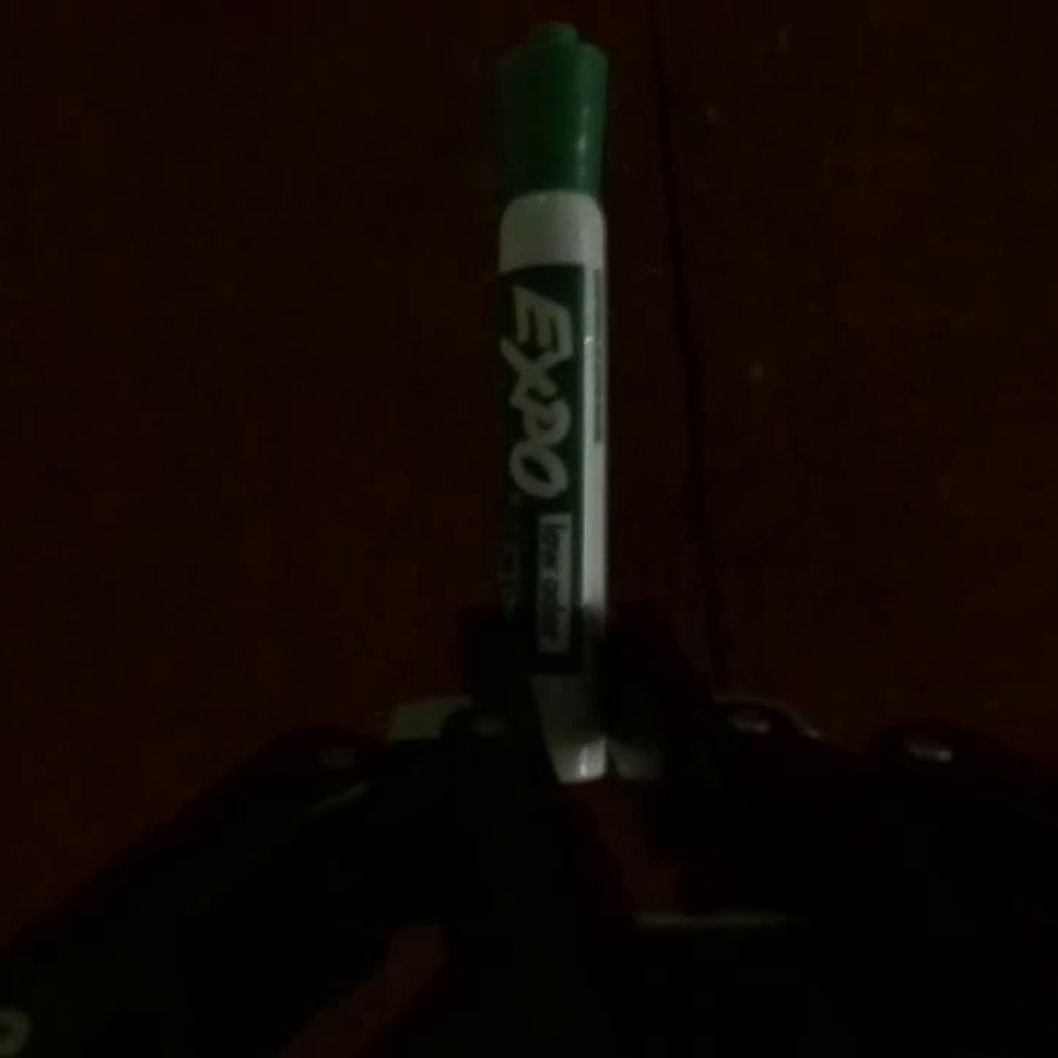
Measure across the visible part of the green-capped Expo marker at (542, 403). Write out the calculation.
True size ~ 1.5 cm
Edges: (504, 403), (604, 403)
Size in the image = 604 - 504 = 100 px
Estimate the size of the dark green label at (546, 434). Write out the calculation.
True size ~ 6.0 cm
Edges: (546, 266), (546, 670)
Size in the image = 670 - 266 = 404 px
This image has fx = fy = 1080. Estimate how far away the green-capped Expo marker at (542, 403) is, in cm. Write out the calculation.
Depth = focal length * true size / size in the image = 1080 * 1.5 / 100 = 16.2 cm
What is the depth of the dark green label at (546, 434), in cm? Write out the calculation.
Depth = focal length * true size / size in the image = 1080 * 6.0 / 404 = 16.0 cm
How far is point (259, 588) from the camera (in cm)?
23.6
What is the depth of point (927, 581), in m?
0.20
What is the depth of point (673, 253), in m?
0.21
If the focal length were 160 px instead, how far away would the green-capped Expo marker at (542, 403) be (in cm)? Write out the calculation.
Depth = focal length * true size / size in the image = 160 * 1.5 / 100 = 2.4 cm
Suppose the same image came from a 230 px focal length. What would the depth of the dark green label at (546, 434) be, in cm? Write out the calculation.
Depth = focal length * true size / size in the image = 230 * 6.0 / 404 = 3.4 cm
